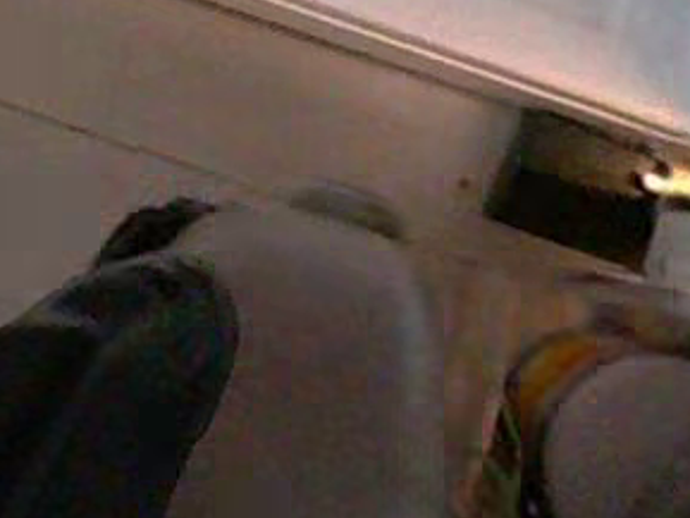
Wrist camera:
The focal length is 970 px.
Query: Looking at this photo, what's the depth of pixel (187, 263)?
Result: 101mm
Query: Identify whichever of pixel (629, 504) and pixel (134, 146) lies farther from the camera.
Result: pixel (134, 146)
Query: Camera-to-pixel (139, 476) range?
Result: 86mm
